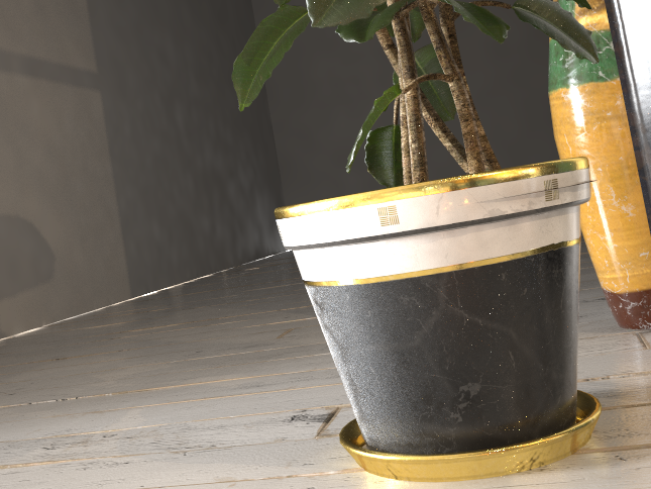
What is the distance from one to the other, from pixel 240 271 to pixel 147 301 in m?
1.38

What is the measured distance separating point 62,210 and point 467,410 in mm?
3351

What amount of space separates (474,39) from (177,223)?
3.29 meters

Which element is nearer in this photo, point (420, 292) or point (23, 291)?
point (420, 292)

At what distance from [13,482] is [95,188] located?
10.7ft

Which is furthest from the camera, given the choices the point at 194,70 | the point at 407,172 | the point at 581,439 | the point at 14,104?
the point at 194,70

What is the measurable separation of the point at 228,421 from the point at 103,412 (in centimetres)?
34

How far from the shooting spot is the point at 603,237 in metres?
1.52

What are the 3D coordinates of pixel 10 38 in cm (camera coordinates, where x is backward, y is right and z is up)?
(-373, -136, 88)

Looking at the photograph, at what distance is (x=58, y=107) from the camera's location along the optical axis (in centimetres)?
406

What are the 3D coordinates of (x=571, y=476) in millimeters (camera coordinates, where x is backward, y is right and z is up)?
(-887, 232, -217)

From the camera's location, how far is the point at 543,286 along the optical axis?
3.01 feet

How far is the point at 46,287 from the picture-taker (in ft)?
12.4

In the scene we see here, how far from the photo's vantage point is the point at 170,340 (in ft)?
8.14

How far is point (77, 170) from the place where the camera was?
417cm

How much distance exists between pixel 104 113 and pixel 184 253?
3.66ft

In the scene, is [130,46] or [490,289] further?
[130,46]

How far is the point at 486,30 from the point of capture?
2.93ft

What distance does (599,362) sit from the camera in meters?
1.35

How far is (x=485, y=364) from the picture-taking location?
91 centimetres

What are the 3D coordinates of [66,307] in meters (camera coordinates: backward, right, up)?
(-3.91, -1.14, -0.28)

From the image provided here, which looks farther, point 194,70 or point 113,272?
point 194,70

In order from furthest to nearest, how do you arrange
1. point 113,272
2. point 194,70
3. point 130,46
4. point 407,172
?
point 194,70 → point 130,46 → point 113,272 → point 407,172
